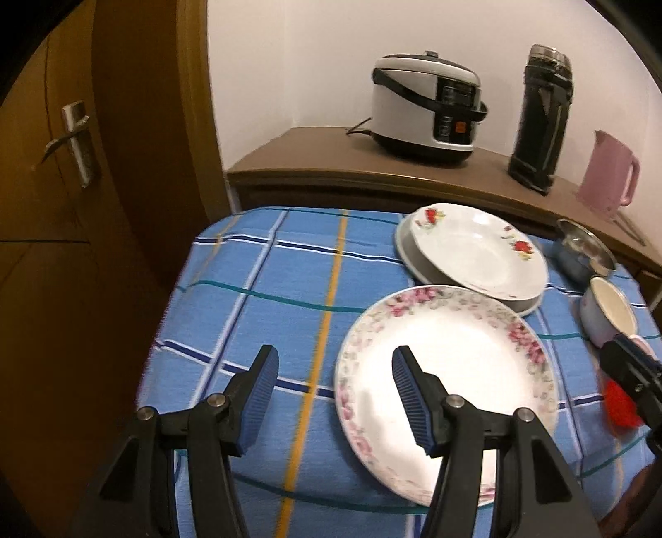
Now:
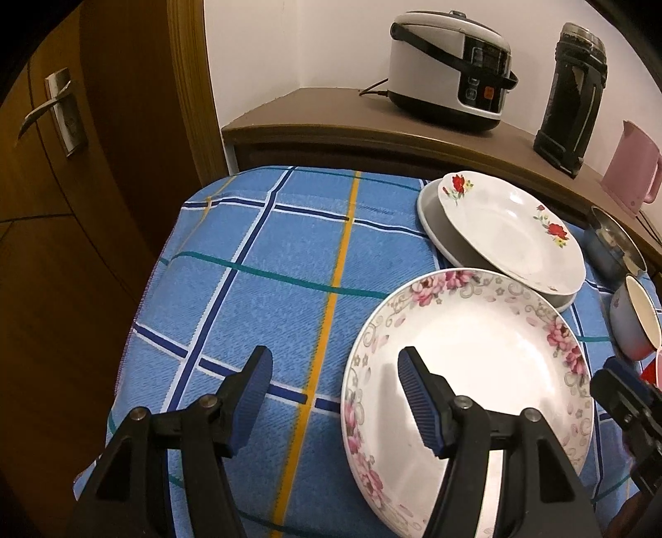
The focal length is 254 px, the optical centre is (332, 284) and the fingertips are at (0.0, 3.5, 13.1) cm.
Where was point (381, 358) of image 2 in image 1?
[367, 355]
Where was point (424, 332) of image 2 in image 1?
[400, 336]
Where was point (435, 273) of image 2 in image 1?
[406, 290]
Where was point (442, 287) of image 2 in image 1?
[412, 301]
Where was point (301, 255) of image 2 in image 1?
[300, 281]
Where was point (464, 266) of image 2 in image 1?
[431, 283]
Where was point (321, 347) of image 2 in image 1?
[319, 351]
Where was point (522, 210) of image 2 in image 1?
[489, 233]
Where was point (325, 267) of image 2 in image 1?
[320, 291]
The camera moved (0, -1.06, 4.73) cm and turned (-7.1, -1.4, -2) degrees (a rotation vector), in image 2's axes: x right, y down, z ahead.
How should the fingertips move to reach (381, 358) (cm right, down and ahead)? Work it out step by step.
Same point in image 1: (367, 355)
Lens distortion: small
With the camera's turn undone = (367, 355) rotated by (7.1, 1.4, 2) degrees = (370, 323)
Shift in y = 323 - 358 = -35 px
Pixels from centre = 323 - 284 = 39 px
Depth = (focal length · move down - pixels from centre · move ahead) / shift = (254 · (-1.06) - 39 · 4.73) / (-35) = (-269.24 - 184.47) / (-35) = -453.71 / (-35) = 13.0 cm
Right of the camera ≈ 2.6 cm
Down from the camera ≈ 3.9 cm
From the fingertips = (right, down, depth) - fingertips = (2.6, 3.9, 13.0) - (0.0, 3.5, 13.1) = (2.6, 0.4, -0.1) cm
If I closed now, would that point be between the fingertips? maybe
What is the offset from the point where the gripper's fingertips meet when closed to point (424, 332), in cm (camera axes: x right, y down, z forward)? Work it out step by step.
Same point in image 1: (400, 336)
Lens distortion: small
With the camera's turn undone = (400, 336) rotated by (7.1, 1.4, 2) degrees = (404, 307)
Shift in y = 307 - 332 = -25 px
Pixels from centre = 307 - 284 = 23 px
Depth = (focal length · move down - pixels from centre · move ahead) / shift = (254 · (-1.06) - 23 · 4.73) / (-25) = (-269.24 - 108.79) / (-25) = -378.03 / (-25) = 15.1 cm
Right of the camera ≈ 5.8 cm
Down from the camera ≈ 3.0 cm
From the fingertips = (right, down, depth) - fingertips = (5.8, 3.0, 15.1) - (0.0, 3.5, 13.1) = (5.8, -0.5, 2.0) cm
If I closed now, would that point be between the fingertips? no
